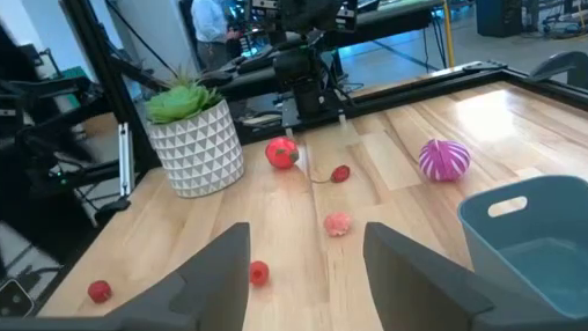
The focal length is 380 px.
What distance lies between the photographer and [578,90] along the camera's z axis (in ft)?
1.870

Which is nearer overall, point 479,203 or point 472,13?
point 479,203

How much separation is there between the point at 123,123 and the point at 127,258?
0.358 metres

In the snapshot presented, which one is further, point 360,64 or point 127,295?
point 360,64

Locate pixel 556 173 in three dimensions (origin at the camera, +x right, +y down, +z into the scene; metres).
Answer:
(0.286, 0.008, 0.420)

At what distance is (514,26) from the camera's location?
4195mm

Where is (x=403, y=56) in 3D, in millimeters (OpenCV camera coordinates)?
(1143, -1146, 3997)

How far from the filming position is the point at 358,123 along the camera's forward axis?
28.18 inches

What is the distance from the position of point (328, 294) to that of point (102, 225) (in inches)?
17.24

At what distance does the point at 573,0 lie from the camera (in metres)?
3.940

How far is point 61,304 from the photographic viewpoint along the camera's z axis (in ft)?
1.370

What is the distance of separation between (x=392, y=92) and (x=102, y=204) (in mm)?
625

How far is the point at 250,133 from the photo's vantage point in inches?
30.49

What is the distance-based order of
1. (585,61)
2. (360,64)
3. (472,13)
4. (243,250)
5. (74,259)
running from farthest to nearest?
(472,13), (360,64), (585,61), (74,259), (243,250)

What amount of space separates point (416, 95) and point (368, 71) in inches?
124.11

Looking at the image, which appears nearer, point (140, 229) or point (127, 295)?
point (127, 295)

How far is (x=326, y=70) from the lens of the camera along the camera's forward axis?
0.744 meters

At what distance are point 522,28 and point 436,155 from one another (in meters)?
4.670

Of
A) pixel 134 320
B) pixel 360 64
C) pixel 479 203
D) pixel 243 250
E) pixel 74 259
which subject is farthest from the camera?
pixel 360 64

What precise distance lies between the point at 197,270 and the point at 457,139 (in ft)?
1.793

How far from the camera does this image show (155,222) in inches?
21.60

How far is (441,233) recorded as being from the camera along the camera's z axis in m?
0.374

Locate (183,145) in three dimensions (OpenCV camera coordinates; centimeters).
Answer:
(-16.6, -3.0, 55.6)
